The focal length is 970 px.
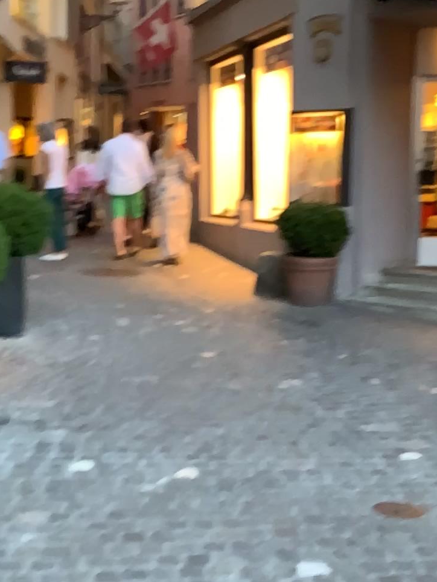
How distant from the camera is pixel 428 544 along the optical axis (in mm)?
3447

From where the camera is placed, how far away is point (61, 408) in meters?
5.06

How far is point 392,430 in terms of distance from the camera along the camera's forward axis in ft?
16.2

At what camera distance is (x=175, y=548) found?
3.35 m

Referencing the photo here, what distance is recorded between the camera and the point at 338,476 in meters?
4.18

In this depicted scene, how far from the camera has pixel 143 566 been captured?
10.5 ft
